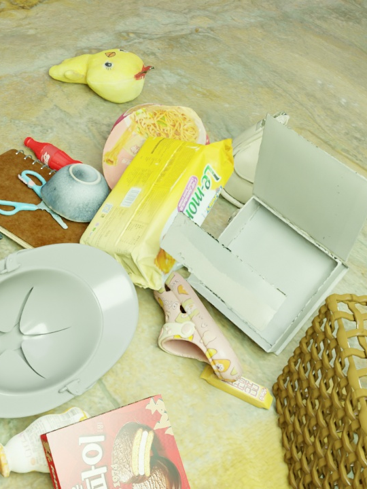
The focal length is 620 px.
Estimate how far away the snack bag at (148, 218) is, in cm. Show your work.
Edges: (227, 139), (139, 286)
Physical span ~ 24.6 cm
Span in pixels = sqrt((227 - 139)**2 + (286 - 139)**2) = 171 px
Depth = focal length * physical span / span in pixels = 620 * 24.6 / 171 = 89.2 cm
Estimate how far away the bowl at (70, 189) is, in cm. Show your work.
Edges: (43, 184), (93, 217)
Physical span ~ 9.1 cm
Span in pixels = sqrt((93 - 43)**2 + (217 - 184)**2) = 60 px
Depth = focal length * physical span / span in pixels = 620 * 9.1 / 60 = 94.0 cm
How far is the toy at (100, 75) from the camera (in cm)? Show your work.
Edges: (55, 65), (136, 97)
Physical span ~ 17.0 cm
Span in pixels = sqrt((136 - 55)**2 + (97 - 65)**2) = 87 px
Depth = focal length * physical span / span in pixels = 620 * 17.0 / 87 = 121.1 cm
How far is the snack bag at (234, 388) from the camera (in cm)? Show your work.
Edges: (202, 370), (271, 403)
Physical span ~ 10.1 cm
Span in pixels = sqrt((271 - 202)**2 + (403 - 370)**2) = 76 px
Depth = focal length * physical span / span in pixels = 620 * 10.1 / 76 = 82.4 cm
